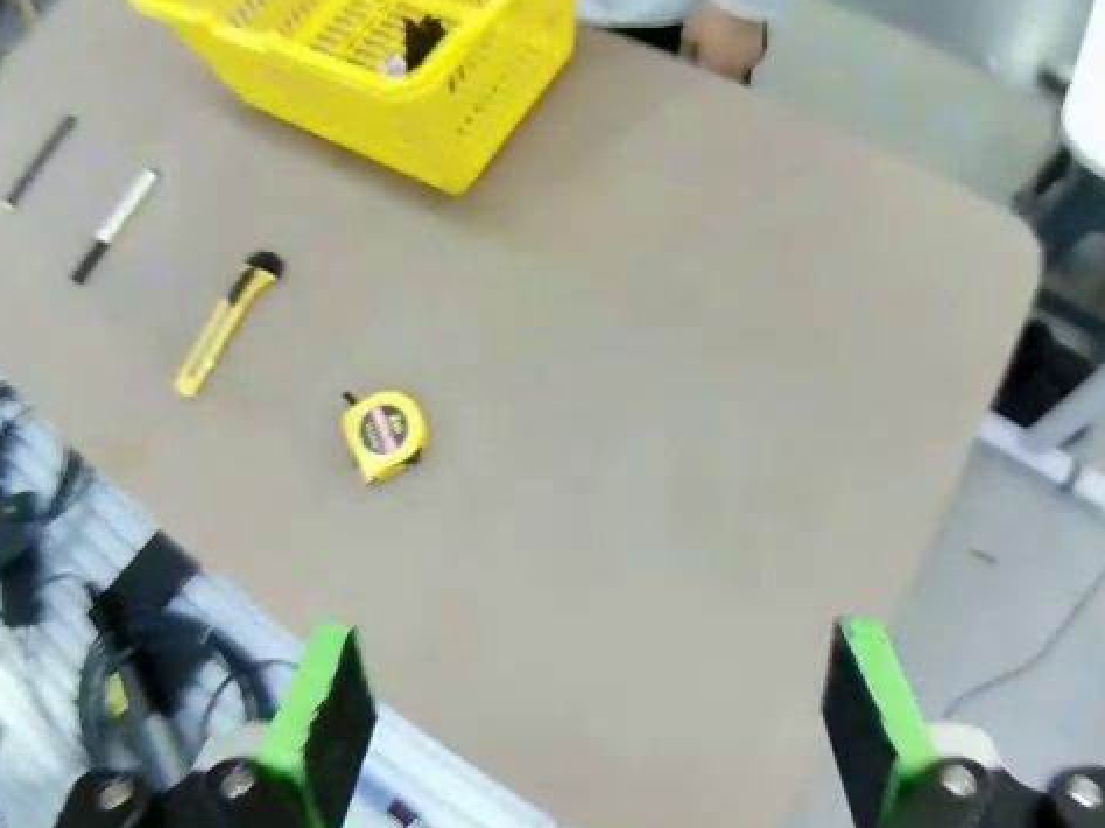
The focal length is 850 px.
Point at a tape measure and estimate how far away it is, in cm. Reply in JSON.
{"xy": [383, 437], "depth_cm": 61.8}
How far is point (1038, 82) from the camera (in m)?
1.838
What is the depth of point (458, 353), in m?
0.659
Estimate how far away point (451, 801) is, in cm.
66.9
